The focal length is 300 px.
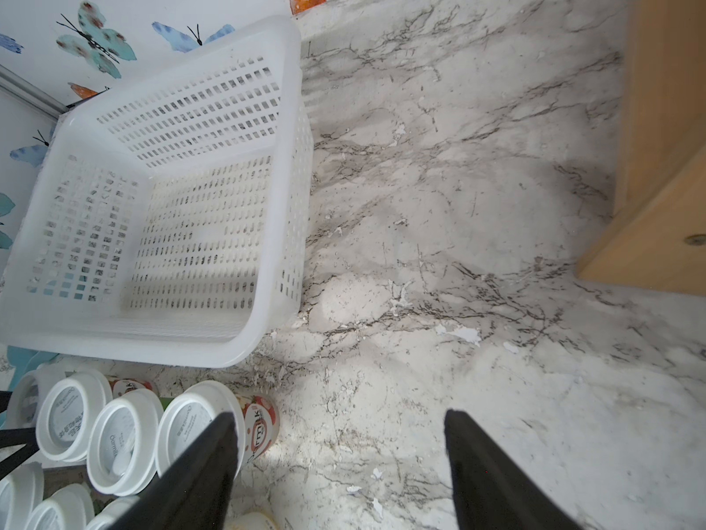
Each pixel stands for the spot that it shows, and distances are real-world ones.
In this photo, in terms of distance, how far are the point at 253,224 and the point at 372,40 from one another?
23.8cm

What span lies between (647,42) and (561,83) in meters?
0.090

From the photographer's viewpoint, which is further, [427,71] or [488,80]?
[427,71]

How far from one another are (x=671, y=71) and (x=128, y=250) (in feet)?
1.708

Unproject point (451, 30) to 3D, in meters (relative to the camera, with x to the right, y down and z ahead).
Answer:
(0.098, -0.221, 0.305)

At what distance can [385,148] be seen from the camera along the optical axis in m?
0.297

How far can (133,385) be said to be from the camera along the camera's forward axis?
11.45 inches

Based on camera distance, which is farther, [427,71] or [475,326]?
[427,71]

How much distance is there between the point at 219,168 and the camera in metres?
0.367

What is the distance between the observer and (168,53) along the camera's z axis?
19.31 inches

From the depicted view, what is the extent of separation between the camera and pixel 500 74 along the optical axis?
0.275m

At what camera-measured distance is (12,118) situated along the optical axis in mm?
569

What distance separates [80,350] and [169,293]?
120 mm

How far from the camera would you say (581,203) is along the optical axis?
22.8cm

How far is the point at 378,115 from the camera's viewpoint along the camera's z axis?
31.0 centimetres

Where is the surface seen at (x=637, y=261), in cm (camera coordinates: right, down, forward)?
(15.8, -0.2, 17.6)

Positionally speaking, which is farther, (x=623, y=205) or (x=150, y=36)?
(x=150, y=36)

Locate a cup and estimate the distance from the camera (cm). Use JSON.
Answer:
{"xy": [260, 432], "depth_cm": 23.4}
